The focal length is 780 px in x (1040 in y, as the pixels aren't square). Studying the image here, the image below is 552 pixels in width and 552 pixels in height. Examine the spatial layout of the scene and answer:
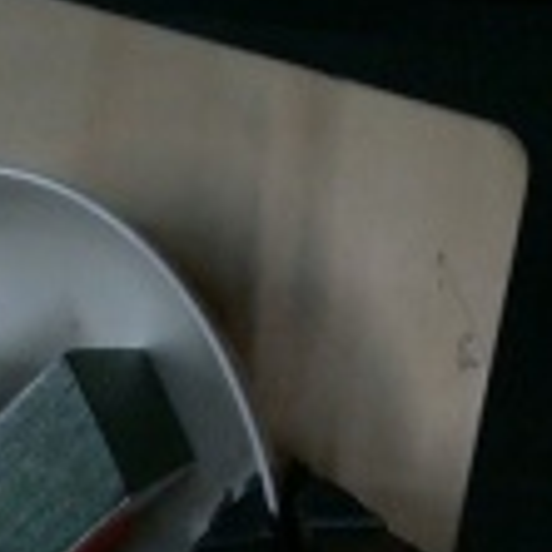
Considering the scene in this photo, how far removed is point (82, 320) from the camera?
0.532 ft

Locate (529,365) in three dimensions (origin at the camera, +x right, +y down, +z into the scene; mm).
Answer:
(87, 23, 270)

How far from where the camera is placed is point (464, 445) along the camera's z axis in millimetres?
162

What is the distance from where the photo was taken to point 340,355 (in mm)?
166

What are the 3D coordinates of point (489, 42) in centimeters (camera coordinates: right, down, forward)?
(7.2, -5.9, 27.8)

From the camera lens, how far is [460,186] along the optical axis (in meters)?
0.165

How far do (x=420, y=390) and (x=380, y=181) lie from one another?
0.034 m

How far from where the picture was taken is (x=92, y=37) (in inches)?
6.92

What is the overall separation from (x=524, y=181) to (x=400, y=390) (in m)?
0.041

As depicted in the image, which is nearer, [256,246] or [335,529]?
[335,529]

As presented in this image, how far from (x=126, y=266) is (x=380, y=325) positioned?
53mm

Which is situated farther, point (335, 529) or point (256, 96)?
point (256, 96)

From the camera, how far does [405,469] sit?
0.163 m

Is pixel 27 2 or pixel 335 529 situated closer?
pixel 335 529

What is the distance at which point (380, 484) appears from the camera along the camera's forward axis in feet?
0.536

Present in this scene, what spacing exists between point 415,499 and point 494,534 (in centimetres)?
12.0

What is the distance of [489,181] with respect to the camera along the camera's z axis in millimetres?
165

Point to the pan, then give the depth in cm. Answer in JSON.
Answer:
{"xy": [62, 246], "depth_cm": 15.8}
